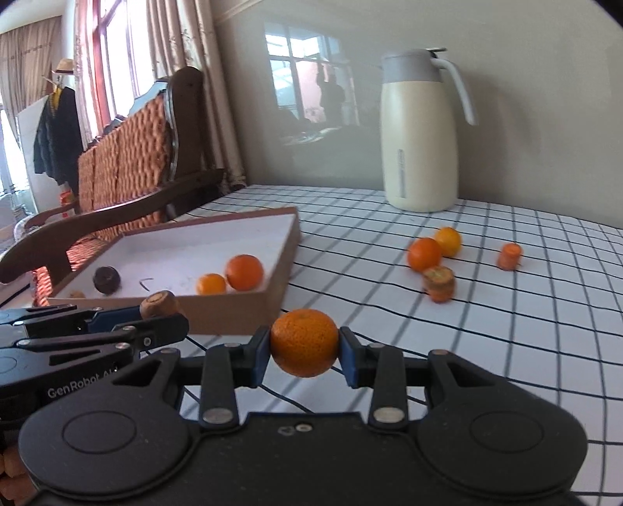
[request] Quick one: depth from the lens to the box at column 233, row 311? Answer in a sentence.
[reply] The distance from the camera to the box at column 233, row 311 is 24.0 cm.
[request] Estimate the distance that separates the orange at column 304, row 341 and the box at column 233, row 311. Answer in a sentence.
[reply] From the orange at column 304, row 341 to the box at column 233, row 311 it is 13.3 cm.
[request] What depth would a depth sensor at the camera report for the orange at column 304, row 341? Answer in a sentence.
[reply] The camera sees the orange at column 304, row 341 at a depth of 12.2 cm.
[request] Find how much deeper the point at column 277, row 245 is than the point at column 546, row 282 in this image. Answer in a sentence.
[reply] The camera's distance to the point at column 277, row 245 is greater than its distance to the point at column 546, row 282 by 17.2 cm.
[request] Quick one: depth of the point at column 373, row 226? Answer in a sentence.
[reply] Looking through the camera, the point at column 373, row 226 is about 42.8 cm away.
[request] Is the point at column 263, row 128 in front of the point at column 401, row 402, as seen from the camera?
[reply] No.
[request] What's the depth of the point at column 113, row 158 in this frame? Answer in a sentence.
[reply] The depth of the point at column 113, row 158 is 100.9 cm.
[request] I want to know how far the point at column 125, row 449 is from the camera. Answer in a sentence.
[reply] The camera sees the point at column 125, row 449 at a depth of 3.9 cm.
